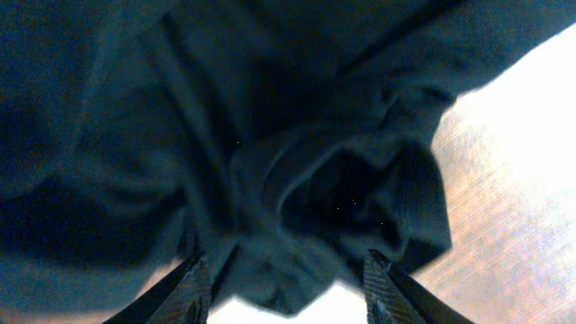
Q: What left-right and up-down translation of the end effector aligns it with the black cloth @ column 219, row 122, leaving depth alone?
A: 1.5 inches left, then 0.8 inches up
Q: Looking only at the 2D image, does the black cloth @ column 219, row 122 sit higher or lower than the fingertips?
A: higher
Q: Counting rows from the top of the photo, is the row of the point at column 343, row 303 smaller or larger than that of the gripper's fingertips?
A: larger
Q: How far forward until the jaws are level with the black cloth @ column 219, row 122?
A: ~3.4 inches
